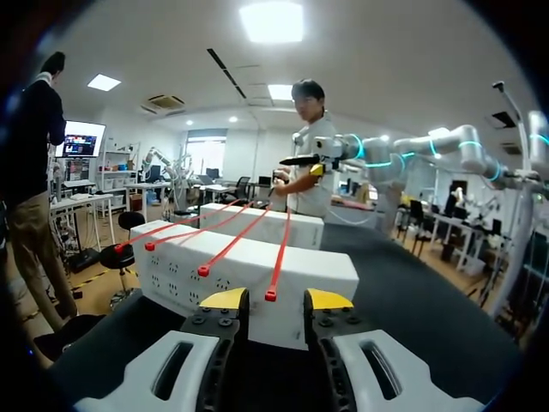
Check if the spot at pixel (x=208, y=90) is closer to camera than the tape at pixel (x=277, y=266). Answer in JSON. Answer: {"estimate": false}
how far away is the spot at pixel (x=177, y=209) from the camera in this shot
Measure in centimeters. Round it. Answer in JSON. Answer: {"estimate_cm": 253}
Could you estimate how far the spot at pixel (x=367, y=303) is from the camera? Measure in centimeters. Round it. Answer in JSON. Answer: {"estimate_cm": 27}
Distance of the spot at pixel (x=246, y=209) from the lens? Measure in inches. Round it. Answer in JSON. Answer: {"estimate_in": 16}
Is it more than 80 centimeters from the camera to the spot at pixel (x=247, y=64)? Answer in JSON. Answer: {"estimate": true}
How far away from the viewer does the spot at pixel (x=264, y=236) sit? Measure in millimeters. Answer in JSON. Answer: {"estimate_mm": 383}
